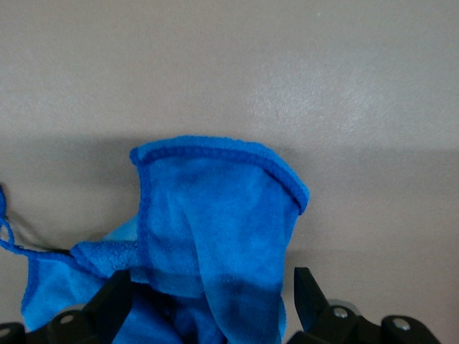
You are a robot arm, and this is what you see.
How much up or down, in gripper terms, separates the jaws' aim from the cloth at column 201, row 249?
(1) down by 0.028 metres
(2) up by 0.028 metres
(2) up by 0.028 metres
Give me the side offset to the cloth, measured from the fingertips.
Left by 0.003 metres
